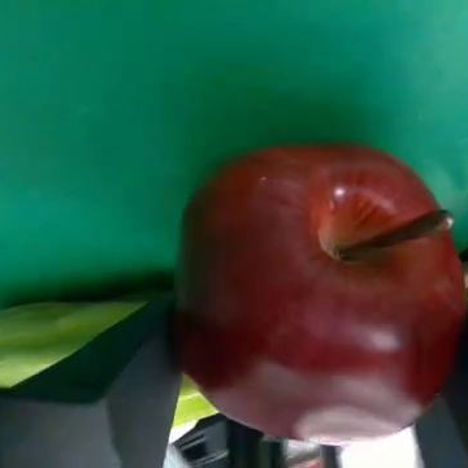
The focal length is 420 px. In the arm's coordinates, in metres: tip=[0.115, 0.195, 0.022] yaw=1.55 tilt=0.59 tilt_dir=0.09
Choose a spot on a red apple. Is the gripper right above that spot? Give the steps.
Red apple: pixel (321, 293)
Where the gripper would land: (316, 306)
Offset right in the picture ≈ -0.003 m
Offset up in the picture ≈ 0.032 m
Picture right, in the arm's axes = (cos(yaw), sin(yaw)) = (cos(1.55), sin(1.55)) = (0.021, 1.000)
Picture up, in the arm's axes = (-sin(yaw), cos(yaw)) = (-1.000, 0.021)
Move = offset right · picture right + offset up · picture up = -0.003 · (0.021, 1.000) + 0.032 · (-1.000, 0.021) = (-0.032, -0.002) m
New position = tip + move = (0.115, 0.195) + (-0.032, -0.002) = (0.083, 0.193) m
Length of the move = √((-0.032)² + (-0.002)²) = 0.032 m
Lined up (within 0.02 m)? 0.032 ≥ 0.02, so no
